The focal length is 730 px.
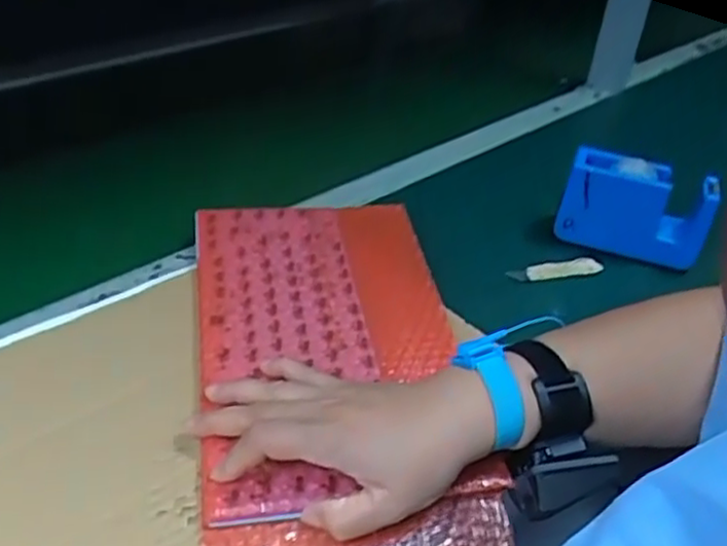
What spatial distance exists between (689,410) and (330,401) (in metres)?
0.235

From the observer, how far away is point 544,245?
0.678 m

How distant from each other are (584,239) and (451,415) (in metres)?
0.321

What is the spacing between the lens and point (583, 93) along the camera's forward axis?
1.000 metres

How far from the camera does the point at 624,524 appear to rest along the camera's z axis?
0.321 metres

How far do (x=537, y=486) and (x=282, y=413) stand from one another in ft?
0.519

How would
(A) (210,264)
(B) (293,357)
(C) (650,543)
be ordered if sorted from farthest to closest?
1. (A) (210,264)
2. (B) (293,357)
3. (C) (650,543)

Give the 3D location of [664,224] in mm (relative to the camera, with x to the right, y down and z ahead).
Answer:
(280, -45, 675)

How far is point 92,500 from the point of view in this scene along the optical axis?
42.2cm

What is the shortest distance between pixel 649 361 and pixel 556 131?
1.727 feet

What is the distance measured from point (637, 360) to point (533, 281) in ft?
0.581

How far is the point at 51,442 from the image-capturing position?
17.84 inches

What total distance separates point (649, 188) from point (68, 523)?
1.777ft

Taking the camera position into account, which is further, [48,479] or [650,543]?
[48,479]

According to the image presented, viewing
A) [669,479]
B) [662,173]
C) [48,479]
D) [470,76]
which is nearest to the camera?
[669,479]

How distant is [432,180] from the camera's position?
0.782m

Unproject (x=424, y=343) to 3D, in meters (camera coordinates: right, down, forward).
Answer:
(0.045, 0.053, 0.542)

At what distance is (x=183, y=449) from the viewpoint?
45.9 centimetres

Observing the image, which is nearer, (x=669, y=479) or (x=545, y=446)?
(x=669, y=479)

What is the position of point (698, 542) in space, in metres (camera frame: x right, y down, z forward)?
(0.132, 0.106, 0.284)

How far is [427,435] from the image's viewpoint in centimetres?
41.8

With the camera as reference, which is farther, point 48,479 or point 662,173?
point 662,173

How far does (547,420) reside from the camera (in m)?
0.448
